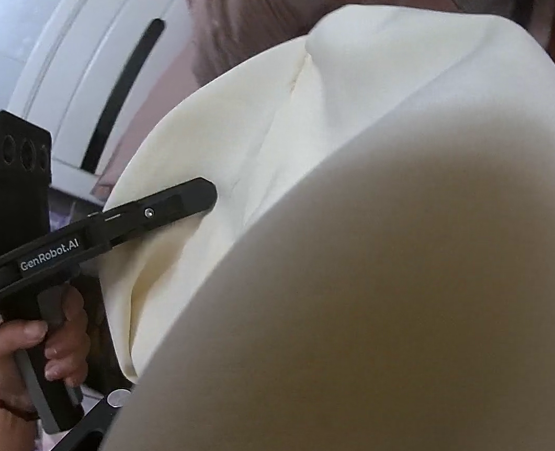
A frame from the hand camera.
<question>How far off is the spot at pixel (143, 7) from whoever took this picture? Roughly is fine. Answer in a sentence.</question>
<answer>The range from the camera to the spot at pixel (143, 7) is 79 centimeters.</answer>
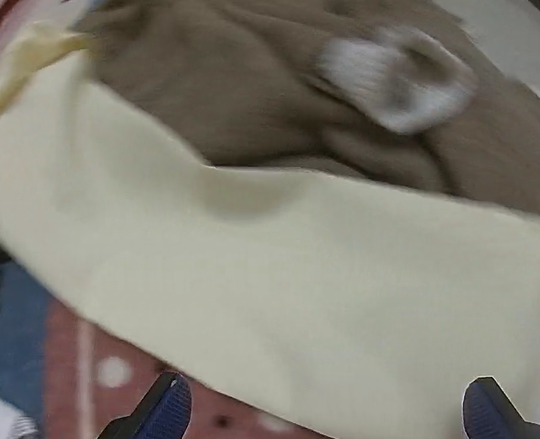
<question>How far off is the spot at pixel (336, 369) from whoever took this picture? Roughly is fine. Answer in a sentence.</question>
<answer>The range from the camera to the spot at pixel (336, 369) is 16 centimeters.</answer>
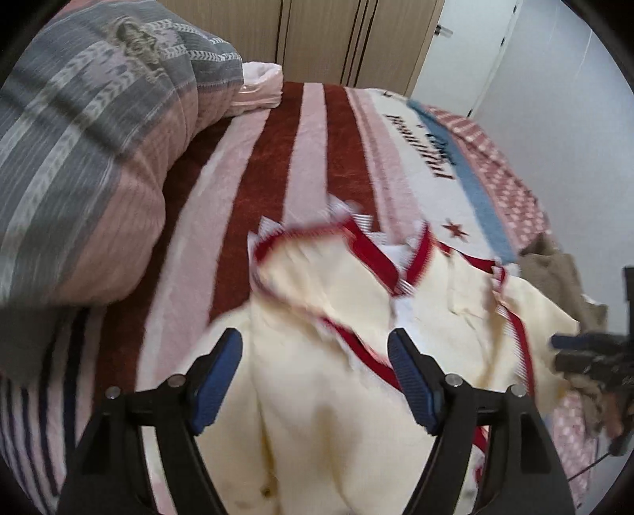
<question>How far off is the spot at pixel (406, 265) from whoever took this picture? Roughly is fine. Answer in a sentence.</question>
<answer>The range from the camera to the spot at pixel (406, 265) is 26 centimeters.</answer>
